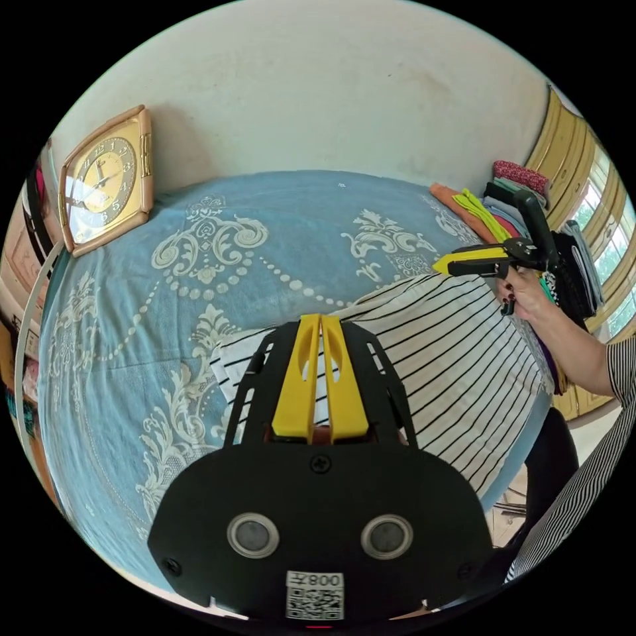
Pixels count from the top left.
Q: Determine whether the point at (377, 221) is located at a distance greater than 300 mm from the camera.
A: Yes.
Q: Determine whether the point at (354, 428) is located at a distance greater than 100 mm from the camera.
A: No.
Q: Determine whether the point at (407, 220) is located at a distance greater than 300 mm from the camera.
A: Yes.
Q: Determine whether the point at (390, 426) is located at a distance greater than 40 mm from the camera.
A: Yes.
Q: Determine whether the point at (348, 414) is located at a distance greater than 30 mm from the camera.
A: Yes.
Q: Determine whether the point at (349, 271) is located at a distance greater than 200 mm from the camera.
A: Yes.
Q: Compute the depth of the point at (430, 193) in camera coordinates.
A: 735 mm.
